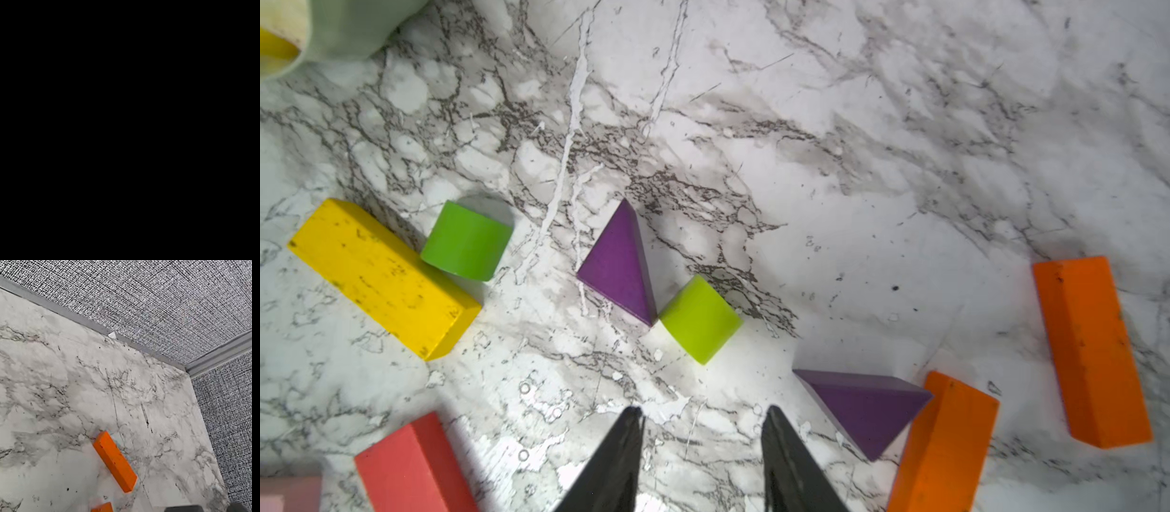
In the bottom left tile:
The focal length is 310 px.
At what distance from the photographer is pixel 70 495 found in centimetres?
41.3

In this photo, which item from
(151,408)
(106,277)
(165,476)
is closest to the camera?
(106,277)

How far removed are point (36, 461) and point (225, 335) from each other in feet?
2.009

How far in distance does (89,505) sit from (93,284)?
0.331m

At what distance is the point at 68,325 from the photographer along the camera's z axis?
20.74 inches

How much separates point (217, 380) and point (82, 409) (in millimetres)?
510

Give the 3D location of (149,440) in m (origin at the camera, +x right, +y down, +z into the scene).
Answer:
(0.040, 0.091, 0.608)

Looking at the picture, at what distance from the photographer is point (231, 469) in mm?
839

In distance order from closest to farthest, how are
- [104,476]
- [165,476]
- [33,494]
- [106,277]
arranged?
1. [33,494]
2. [104,476]
3. [106,277]
4. [165,476]

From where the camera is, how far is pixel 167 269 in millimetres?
560

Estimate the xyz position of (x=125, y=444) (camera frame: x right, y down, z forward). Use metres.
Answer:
(-0.003, 0.088, 0.544)

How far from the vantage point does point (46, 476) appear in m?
0.391

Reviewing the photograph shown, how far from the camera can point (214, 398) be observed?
2.892 ft

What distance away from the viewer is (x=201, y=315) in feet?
2.364

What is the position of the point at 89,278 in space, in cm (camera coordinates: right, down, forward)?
(-6.3, -17.6, 52.5)

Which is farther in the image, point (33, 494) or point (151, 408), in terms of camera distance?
point (151, 408)

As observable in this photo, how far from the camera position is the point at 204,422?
2.912 ft

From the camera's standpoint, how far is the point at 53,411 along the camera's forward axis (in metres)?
0.433

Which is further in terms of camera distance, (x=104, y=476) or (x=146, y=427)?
(x=146, y=427)

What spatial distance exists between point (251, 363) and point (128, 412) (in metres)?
0.424

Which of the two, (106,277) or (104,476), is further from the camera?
(106,277)

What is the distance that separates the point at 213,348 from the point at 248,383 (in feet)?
0.398

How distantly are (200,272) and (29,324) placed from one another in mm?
339
